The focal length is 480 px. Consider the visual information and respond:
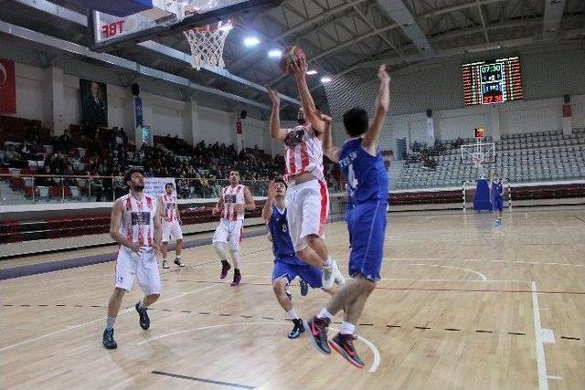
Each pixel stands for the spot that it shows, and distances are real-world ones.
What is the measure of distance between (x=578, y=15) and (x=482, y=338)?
28.4 meters

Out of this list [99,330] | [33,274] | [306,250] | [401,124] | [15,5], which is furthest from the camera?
[401,124]

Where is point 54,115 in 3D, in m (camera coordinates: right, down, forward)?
(-10.11, -3.38, 20.41)

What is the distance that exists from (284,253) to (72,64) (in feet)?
66.3

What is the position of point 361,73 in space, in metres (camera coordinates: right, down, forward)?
(4.60, -8.11, 32.06)

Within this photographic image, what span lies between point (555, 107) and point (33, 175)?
29770mm

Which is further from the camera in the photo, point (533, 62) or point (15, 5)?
point (533, 62)

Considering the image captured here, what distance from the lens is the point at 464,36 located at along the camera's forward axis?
2909 cm

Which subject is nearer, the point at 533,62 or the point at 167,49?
the point at 167,49

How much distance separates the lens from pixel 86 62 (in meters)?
22.3

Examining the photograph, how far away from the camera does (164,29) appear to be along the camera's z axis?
8578 millimetres

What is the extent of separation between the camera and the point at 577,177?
26.6 meters

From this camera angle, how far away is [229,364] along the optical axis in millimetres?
4066

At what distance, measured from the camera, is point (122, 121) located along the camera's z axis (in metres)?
24.3

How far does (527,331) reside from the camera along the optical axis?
4.60 metres

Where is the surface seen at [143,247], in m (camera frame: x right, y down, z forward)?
(-1.57, 0.55, 5.04)

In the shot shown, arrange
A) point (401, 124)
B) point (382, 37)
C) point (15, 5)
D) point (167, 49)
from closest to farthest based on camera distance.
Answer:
1. point (15, 5)
2. point (167, 49)
3. point (382, 37)
4. point (401, 124)

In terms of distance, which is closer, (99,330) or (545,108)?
(99,330)

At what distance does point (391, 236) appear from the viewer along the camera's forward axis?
51.8ft

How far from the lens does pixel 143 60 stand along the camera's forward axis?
948 inches

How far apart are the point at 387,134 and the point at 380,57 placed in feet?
20.0

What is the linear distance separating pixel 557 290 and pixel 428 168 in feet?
82.6

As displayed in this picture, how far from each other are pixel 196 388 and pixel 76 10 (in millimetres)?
18211
